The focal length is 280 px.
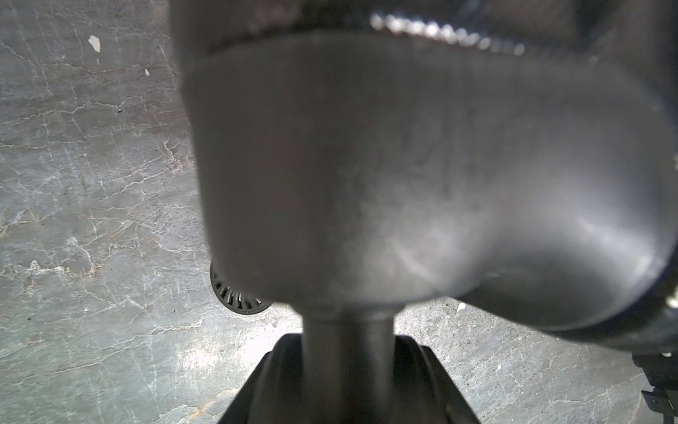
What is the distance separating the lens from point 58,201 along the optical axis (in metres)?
0.197

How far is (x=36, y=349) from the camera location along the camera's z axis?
194 mm

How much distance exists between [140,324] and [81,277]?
0.163 ft

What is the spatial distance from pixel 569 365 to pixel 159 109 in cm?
51.7

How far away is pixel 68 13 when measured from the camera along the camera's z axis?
0.198 m

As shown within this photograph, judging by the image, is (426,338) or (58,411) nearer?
(58,411)

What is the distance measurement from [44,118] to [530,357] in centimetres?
50.1

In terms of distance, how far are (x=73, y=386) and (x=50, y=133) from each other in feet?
0.544

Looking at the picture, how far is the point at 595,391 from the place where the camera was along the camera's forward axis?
361 mm

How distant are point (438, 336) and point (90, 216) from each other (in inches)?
12.42

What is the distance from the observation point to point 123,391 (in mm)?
209

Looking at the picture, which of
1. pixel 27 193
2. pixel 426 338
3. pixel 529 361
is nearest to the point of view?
pixel 27 193

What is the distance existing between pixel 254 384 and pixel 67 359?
212 mm

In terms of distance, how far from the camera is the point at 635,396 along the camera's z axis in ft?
1.267

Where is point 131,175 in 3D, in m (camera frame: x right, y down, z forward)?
(-0.152, -0.025, 0.209)

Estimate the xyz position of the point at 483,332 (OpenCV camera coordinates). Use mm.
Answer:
(161, 126, 304)

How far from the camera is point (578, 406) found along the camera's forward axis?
0.351 meters

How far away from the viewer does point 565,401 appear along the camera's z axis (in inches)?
13.53

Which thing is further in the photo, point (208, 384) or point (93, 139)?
point (208, 384)

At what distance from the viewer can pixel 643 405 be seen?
39.3 centimetres

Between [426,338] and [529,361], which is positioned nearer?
[426,338]

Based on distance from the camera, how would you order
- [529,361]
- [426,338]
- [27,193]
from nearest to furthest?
[27,193] < [426,338] < [529,361]

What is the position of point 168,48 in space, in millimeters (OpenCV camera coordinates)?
(-129, -116, 215)
